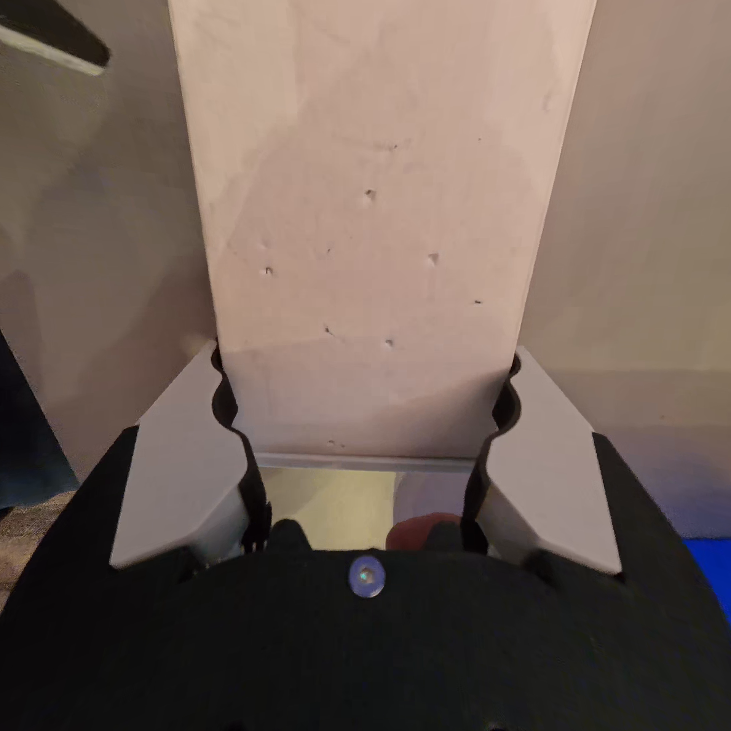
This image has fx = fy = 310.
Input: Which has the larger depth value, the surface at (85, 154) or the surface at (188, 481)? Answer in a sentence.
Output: From the camera's viewpoint, the farther of the surface at (85, 154) and the surface at (188, 481) is the surface at (85, 154).
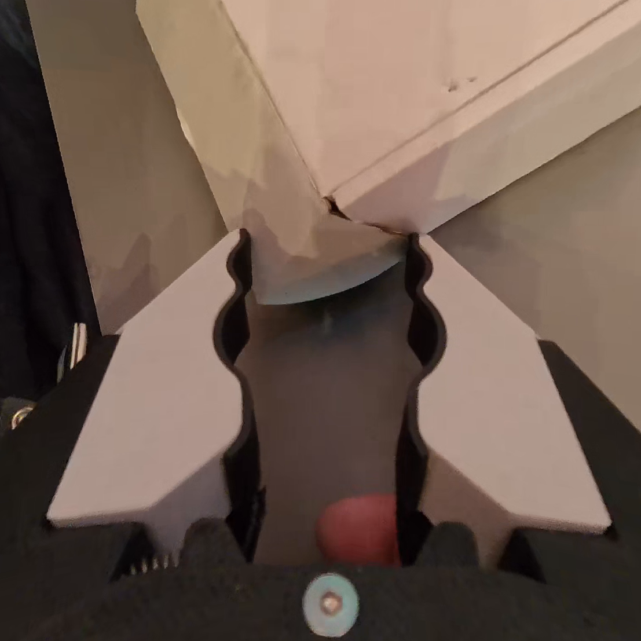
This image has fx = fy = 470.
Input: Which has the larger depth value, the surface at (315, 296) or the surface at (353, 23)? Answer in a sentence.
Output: From the camera's viewpoint, the farther of the surface at (315, 296) and the surface at (353, 23) is the surface at (315, 296).
